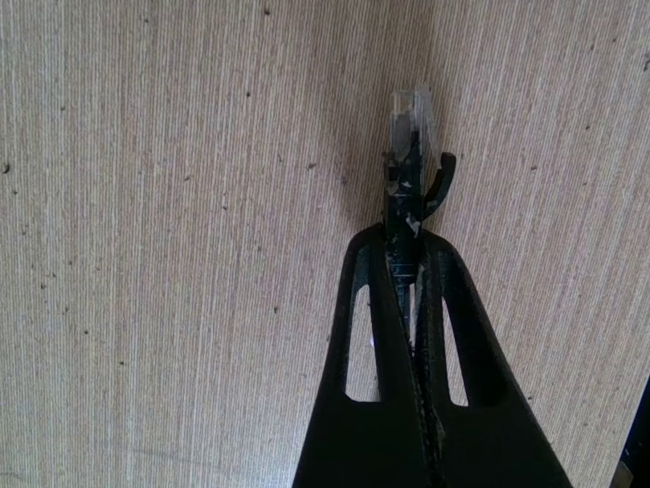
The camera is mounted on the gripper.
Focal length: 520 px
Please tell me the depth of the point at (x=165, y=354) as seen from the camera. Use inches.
Seen from the camera, the point at (x=165, y=354) lies at a depth of 5.4 inches.
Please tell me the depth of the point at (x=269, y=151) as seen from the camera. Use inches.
Seen from the camera, the point at (x=269, y=151) lies at a depth of 4.8 inches.
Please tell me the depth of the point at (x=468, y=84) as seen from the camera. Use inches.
Seen from the camera, the point at (x=468, y=84) lies at a depth of 4.6 inches.
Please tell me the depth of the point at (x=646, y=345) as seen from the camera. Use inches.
Seen from the camera, the point at (x=646, y=345) lies at a depth of 5.4 inches.
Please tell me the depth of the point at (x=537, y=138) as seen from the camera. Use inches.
Seen from the camera, the point at (x=537, y=138) lies at a depth of 4.8 inches.
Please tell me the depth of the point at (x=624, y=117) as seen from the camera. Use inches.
Seen from the camera, the point at (x=624, y=117) lies at a depth of 4.7 inches.
